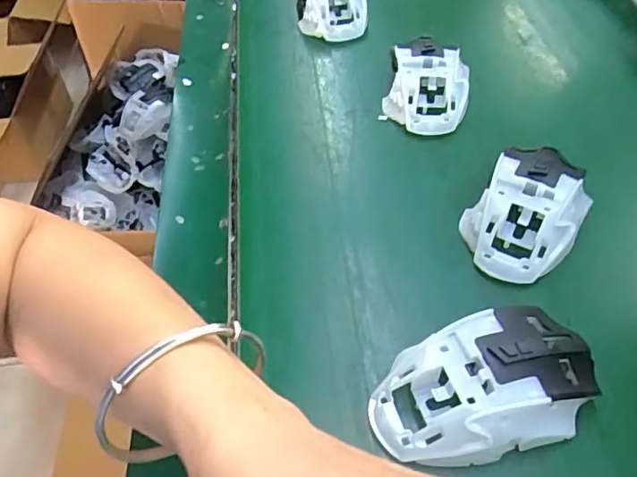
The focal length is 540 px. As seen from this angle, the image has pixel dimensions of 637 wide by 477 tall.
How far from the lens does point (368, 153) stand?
1.405 feet

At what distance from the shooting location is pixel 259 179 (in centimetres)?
42.0

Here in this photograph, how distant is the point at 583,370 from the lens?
0.907ft

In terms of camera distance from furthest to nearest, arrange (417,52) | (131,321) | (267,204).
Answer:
1. (417,52)
2. (267,204)
3. (131,321)

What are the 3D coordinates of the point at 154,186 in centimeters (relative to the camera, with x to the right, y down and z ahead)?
(-26.6, -8.5, 88.0)

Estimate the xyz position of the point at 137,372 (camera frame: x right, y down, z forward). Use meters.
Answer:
(-0.065, 0.048, 0.194)

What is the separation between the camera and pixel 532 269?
0.330 metres

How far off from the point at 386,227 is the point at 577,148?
588mm

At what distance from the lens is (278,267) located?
35.7 cm

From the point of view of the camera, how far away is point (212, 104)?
18.68 inches

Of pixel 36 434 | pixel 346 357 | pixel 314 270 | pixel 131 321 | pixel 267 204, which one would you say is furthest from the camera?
pixel 36 434

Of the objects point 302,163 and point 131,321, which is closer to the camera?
point 131,321

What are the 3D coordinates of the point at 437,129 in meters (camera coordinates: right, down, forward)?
(0.093, -0.085, 0.424)

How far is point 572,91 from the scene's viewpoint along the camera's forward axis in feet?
2.513

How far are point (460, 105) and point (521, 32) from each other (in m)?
0.172

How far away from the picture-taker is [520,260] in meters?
0.334

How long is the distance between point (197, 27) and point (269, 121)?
0.162m

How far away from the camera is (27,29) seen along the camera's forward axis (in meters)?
1.593

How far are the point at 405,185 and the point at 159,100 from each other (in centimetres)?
60.7

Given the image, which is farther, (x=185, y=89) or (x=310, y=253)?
(x=185, y=89)

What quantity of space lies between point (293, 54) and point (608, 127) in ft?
1.688

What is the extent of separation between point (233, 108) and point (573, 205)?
0.282 metres

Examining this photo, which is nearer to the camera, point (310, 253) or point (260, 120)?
point (310, 253)
